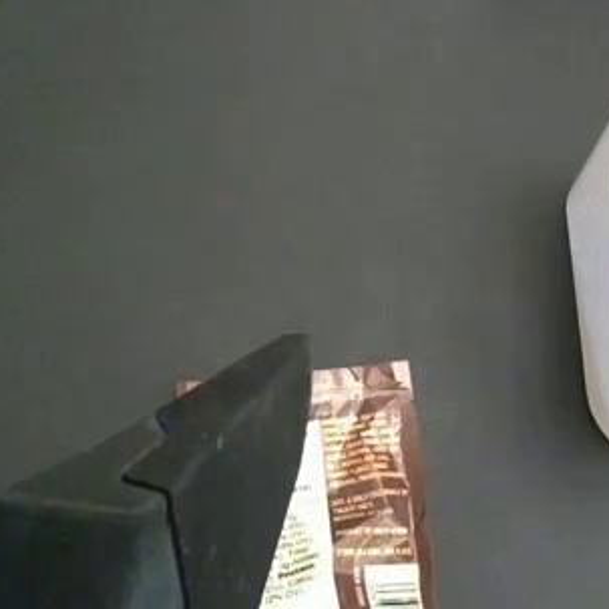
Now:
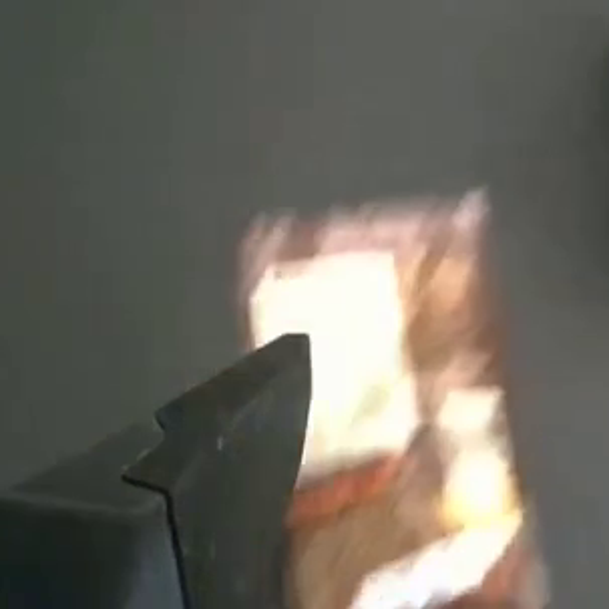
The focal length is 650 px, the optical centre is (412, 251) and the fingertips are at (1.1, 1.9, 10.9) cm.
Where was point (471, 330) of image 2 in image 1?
[403, 484]
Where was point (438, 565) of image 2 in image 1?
out of view
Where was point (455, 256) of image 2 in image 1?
[390, 409]
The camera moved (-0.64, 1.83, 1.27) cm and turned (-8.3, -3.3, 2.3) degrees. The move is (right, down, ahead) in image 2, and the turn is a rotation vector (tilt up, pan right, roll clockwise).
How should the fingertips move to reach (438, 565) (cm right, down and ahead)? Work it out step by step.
In image 1: out of view, so can't triangulate
Depth ~ 18.7 cm
Right of the camera = (x - centre x) * depth / focal length = (438 - 412) * 18.7 / 650 = 0.7 cm
Down from the camera = (y - centre y) * depth / focal length = (565 - 251) * 18.7 / 650 = 9.0 cm
From the fingertips = (right, down, depth) - fingertips = (0.7, 9.0, 18.7) - (1.1, 1.9, 10.9) = (-0.4, 7.1, 7.8) cm
Between the fingers? no
